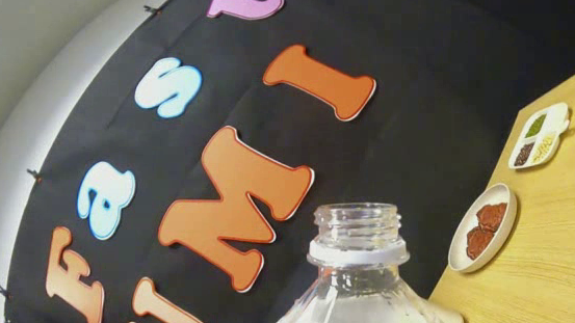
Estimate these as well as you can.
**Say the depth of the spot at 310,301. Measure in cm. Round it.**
10

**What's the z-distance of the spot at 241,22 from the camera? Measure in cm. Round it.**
106

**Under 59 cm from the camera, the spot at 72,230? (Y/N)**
N.

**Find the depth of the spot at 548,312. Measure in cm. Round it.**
27

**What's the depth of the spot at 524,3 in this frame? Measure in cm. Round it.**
84

